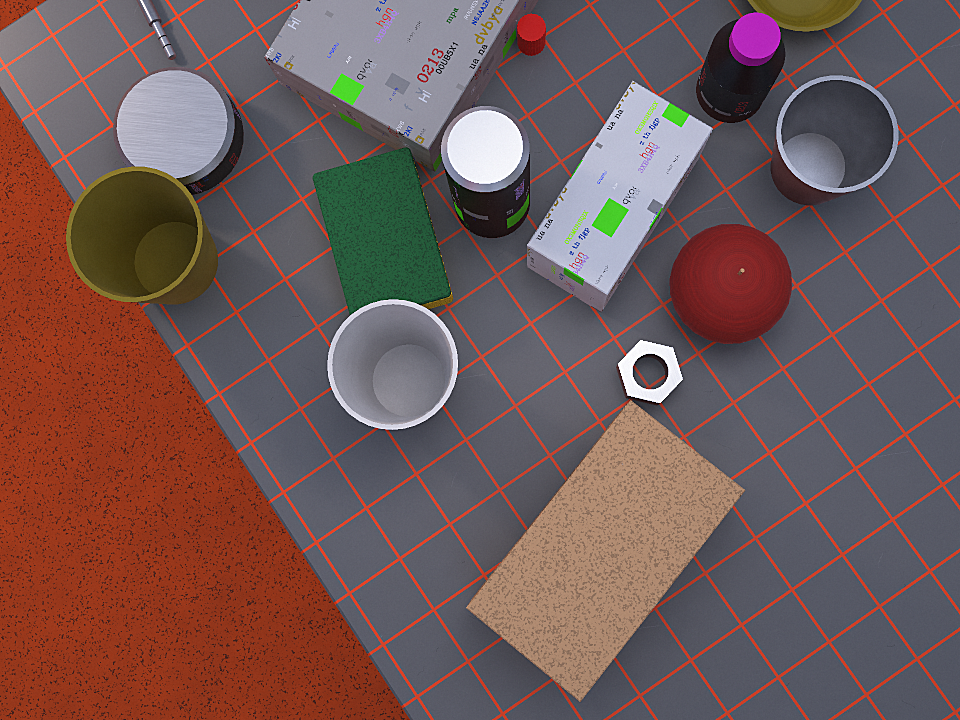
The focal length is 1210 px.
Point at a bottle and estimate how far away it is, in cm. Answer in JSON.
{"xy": [740, 68], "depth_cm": 77.2}
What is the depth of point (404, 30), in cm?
81.3
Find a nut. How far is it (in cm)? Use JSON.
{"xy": [655, 353], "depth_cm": 81.5}
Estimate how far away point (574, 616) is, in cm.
73.2
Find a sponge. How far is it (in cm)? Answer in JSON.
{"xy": [382, 232], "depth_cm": 82.2}
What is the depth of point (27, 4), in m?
1.54
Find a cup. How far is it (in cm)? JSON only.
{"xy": [392, 364], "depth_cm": 83.8}
